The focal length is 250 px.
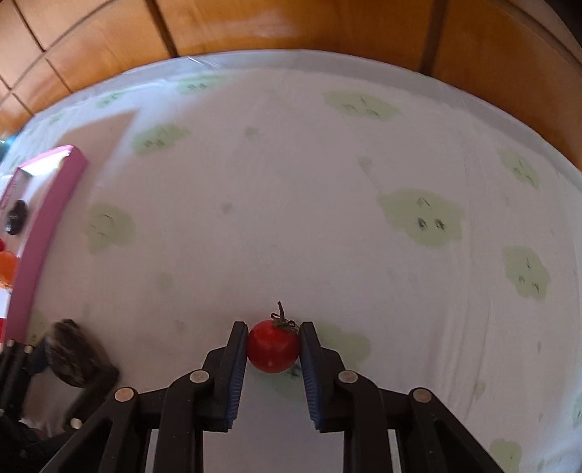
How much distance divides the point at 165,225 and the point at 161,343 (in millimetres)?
79

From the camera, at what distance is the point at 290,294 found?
133 millimetres

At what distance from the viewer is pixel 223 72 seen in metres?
0.242

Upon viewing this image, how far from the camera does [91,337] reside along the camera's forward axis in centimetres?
12.3

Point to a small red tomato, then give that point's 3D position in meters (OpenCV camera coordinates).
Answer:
(273, 346), at (-0.007, 0.047, 0.099)

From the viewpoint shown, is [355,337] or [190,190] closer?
[355,337]

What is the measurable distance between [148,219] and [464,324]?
0.224 meters

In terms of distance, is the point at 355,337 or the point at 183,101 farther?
the point at 183,101

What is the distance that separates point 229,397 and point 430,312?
0.382 feet

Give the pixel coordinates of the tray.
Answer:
[46,231]

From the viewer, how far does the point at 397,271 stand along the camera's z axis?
13.5 centimetres

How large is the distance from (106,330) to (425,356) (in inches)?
7.95

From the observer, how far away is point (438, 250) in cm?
13.9

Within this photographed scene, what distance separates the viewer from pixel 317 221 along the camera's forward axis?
15.1 cm

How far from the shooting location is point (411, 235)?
0.144 m

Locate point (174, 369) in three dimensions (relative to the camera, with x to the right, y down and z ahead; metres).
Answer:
(-0.066, 0.075, 0.116)

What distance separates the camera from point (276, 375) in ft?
0.376

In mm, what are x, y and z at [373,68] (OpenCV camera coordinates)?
(97, -194, 228)

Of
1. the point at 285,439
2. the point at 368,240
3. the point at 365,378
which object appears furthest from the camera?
the point at 368,240
